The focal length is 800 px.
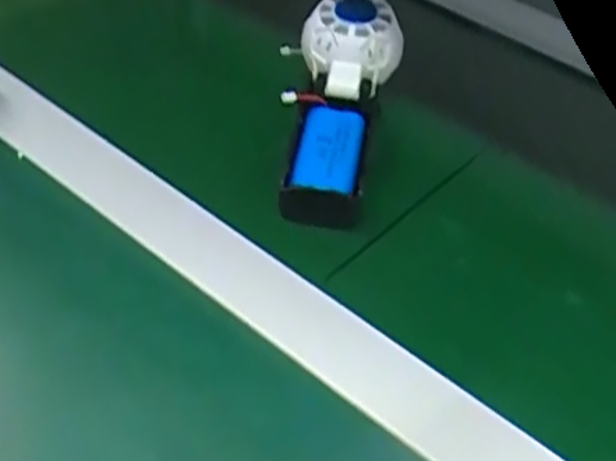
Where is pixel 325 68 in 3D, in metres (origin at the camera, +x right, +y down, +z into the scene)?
(0.011, -0.102, 0.505)

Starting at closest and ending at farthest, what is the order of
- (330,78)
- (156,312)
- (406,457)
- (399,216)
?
(406,457), (156,312), (399,216), (330,78)

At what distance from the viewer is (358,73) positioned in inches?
19.49

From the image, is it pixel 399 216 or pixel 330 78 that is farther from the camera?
pixel 330 78

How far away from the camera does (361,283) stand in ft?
1.506

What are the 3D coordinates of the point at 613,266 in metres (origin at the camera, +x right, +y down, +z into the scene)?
(0.198, 0.023, 0.511)

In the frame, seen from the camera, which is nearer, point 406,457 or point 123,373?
point 406,457

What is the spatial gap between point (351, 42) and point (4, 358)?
0.274 meters

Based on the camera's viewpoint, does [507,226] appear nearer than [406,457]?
No

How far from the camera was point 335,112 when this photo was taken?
47.3 centimetres

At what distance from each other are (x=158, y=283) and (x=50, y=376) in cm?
7.0

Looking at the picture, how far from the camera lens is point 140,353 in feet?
1.196

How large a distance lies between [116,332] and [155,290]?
0.028 metres

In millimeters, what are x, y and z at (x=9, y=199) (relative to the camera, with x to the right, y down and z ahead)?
(-147, -15, 396)

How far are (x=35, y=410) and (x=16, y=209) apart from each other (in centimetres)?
9.5

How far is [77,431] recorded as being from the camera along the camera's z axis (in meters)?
0.365

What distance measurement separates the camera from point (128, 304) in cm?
36.6

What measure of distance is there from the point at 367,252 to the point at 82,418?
0.175 meters

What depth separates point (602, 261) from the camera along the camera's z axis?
0.509 meters

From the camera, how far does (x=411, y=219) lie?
0.453 m

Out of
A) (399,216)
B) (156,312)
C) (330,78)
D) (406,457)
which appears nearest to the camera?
(406,457)

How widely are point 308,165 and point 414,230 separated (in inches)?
2.82

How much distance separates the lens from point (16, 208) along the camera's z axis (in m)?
0.386
